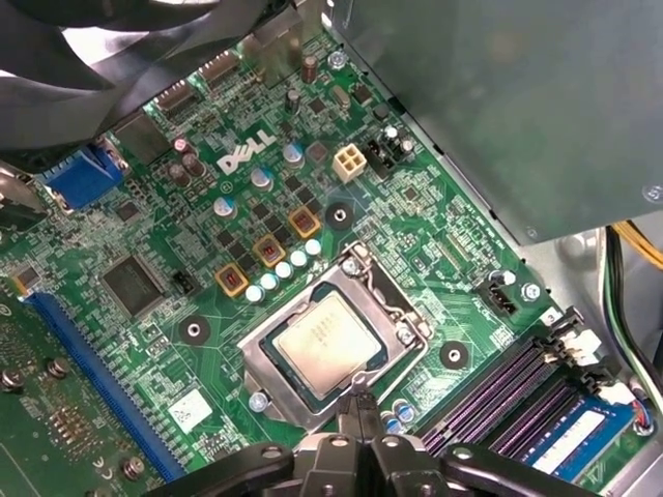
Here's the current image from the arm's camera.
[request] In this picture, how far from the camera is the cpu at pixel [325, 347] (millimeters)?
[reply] 163 millimeters, roughly.
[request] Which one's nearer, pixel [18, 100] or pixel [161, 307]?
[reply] Going with pixel [18, 100].
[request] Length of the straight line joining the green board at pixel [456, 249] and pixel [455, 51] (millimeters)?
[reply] 79 millimeters
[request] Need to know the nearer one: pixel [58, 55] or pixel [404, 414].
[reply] Pixel [58, 55], I think.
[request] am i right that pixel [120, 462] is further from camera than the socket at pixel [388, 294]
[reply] No
